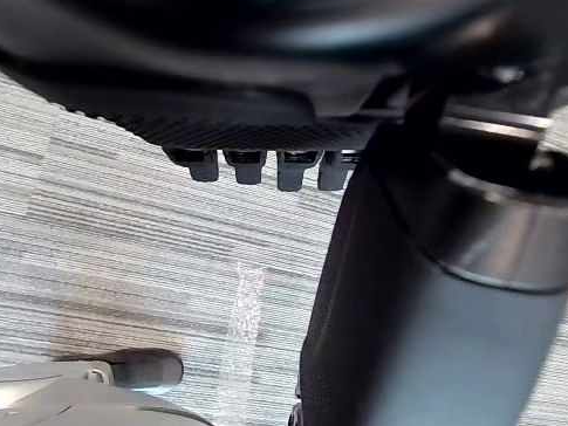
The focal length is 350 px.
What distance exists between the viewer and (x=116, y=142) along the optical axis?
0.532 meters

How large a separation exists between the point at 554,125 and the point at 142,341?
3.196 ft

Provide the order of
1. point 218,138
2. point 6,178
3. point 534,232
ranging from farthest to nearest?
point 6,178, point 218,138, point 534,232

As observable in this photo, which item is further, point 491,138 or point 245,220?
point 245,220

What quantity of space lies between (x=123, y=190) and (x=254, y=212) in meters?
0.206

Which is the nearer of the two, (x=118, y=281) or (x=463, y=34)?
(x=463, y=34)

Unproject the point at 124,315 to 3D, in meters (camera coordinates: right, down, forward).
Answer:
(-0.233, 0.150, 0.497)

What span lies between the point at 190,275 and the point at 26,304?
0.735 ft

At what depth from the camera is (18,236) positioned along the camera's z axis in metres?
0.477

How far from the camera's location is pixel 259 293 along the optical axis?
559 millimetres

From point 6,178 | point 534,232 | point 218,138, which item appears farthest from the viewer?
point 6,178

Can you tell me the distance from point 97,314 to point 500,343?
0.552 meters

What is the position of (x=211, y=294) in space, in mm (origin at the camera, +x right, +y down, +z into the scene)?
(-114, 127, 537)

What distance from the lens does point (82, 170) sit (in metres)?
0.512

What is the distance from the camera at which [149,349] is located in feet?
1.637

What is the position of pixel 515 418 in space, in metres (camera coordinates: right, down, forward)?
(0.029, 0.025, 0.043)

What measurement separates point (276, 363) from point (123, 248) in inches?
11.73

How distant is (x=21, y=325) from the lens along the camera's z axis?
0.464 meters

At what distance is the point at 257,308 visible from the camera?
21.82 inches

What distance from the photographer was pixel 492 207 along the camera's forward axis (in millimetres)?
34

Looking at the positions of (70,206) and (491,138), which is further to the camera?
(70,206)

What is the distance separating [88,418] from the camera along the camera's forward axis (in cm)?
18.6

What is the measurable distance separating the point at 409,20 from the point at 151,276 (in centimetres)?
53.6
